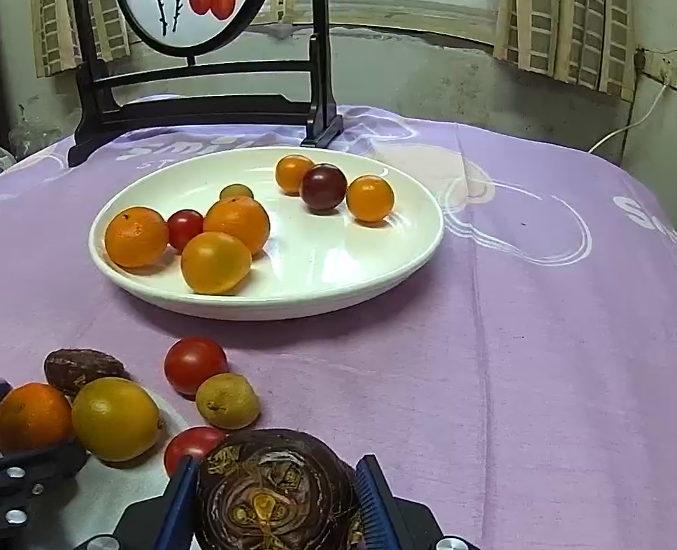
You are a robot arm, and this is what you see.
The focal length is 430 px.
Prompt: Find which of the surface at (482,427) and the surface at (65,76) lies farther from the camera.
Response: surface at (65,76)

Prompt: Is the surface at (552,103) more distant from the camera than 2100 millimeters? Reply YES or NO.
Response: NO

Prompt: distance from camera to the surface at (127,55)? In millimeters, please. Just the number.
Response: 1050

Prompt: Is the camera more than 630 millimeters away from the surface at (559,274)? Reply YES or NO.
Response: NO

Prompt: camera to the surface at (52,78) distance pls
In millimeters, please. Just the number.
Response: 1182

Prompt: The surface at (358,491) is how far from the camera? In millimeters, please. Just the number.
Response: 104

